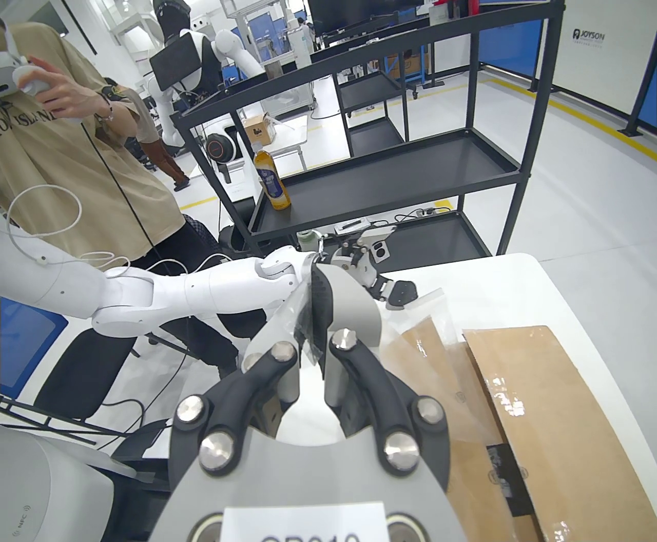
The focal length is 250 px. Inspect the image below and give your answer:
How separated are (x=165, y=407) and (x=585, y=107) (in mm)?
3849

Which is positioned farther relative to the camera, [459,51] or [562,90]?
[459,51]

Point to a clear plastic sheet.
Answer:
(428,306)

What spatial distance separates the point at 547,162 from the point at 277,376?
7.743ft

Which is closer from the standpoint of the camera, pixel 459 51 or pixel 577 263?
pixel 577 263

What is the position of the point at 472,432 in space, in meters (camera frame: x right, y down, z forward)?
(0.150, 0.170, 0.246)

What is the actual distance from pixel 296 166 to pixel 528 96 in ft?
8.32

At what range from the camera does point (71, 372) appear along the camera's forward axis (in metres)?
0.89

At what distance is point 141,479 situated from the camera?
0.58 metres

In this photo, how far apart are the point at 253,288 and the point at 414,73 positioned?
4.06 meters

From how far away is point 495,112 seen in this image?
2.30 meters

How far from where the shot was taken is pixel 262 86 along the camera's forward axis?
49.8cm

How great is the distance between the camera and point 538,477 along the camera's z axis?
0.20 metres

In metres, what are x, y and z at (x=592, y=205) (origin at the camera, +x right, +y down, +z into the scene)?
(1.537, -0.367, 1.318)

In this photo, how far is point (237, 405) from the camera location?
66 mm

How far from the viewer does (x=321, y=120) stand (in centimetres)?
315.9

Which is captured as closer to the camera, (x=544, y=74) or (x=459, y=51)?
(x=544, y=74)

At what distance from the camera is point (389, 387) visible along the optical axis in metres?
0.07
